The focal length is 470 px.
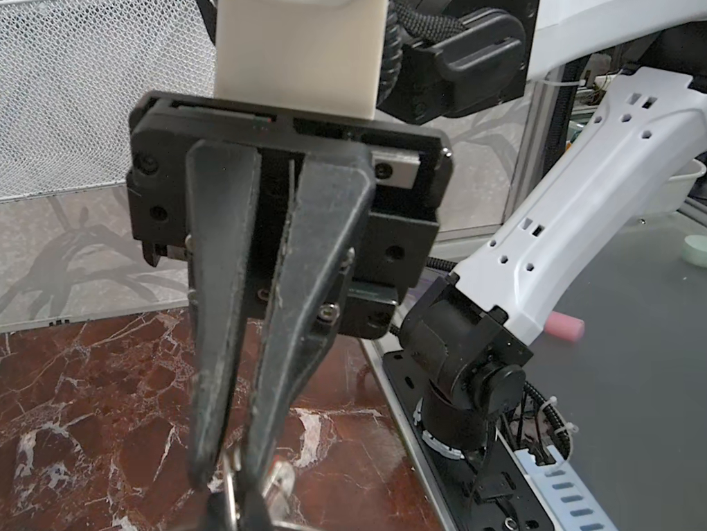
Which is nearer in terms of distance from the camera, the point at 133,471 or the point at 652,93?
the point at 652,93

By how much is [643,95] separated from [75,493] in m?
0.546

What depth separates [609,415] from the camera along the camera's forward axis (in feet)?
1.720

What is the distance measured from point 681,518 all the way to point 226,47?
496mm

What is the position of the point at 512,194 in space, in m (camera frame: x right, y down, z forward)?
(0.222, -0.100, 0.768)

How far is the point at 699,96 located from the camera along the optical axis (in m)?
0.362

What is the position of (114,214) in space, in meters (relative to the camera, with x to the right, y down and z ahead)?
(-0.330, -0.066, 0.586)

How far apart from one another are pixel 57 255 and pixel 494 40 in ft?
1.976

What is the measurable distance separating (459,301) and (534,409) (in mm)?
178

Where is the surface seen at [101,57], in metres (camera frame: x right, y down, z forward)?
(-0.273, -0.212, 0.453)

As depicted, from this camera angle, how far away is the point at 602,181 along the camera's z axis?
378 mm

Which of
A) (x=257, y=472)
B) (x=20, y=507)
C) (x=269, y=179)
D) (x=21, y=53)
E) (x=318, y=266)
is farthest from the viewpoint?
(x=21, y=53)

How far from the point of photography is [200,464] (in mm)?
90

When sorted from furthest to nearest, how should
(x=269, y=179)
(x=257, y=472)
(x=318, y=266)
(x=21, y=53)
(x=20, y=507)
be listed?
(x=21, y=53)
(x=20, y=507)
(x=269, y=179)
(x=318, y=266)
(x=257, y=472)

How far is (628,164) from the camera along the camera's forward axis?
0.375 meters

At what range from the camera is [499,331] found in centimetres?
37.5

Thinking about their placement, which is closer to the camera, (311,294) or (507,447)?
(311,294)

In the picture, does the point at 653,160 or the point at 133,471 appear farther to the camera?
the point at 133,471

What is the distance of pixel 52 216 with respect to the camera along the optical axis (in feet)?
1.828

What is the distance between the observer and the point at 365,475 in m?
0.444

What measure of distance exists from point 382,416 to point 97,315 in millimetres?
391

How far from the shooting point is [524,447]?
48.6cm

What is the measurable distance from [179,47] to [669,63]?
0.417 meters
